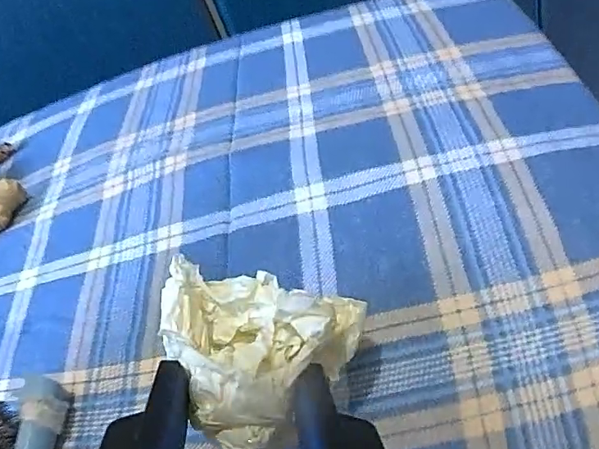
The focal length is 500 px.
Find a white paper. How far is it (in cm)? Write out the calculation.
Location: (242, 336)
Opposite edges: (221, 446), (272, 275)
Size in the image = √((272 − 221)² + (446 − 275)²) = 178 px
Actual size ≈ 4.4 cm
Depth = focal length × actual size ÷ size in the image = 500 × 4.4 ÷ 178 = 12.4 cm
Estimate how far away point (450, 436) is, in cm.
13.4
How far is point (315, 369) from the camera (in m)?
0.11
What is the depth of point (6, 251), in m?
0.27
